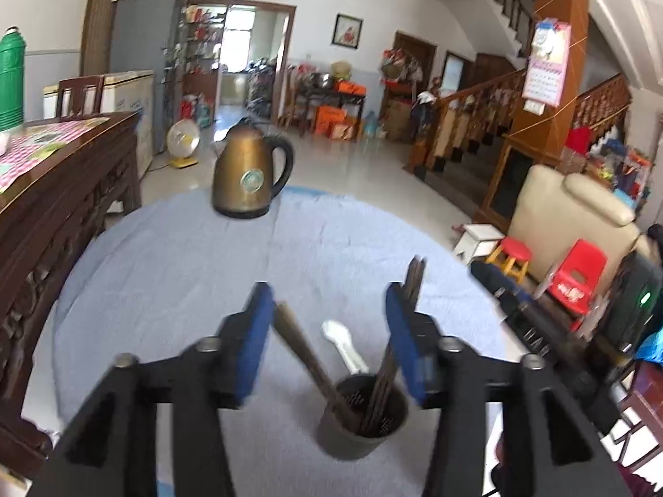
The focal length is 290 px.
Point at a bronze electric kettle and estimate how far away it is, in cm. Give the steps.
Pixel: (244, 186)
Edge pixels: (234, 217), (266, 135)
Apparent size = √((266 - 234)² + (217 - 135)²) = 88 px
Actual size ≈ 20.2 cm
Depth = focal length × actual size / apparent size = 290 × 20.2 / 88 = 66.6 cm
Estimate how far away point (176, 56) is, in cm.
263.8
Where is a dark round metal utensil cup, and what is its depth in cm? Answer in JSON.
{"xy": [335, 440], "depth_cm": 22.8}
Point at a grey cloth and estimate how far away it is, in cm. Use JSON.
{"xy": [157, 284], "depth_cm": 43.2}
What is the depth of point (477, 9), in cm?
348.7
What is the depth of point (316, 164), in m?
2.96
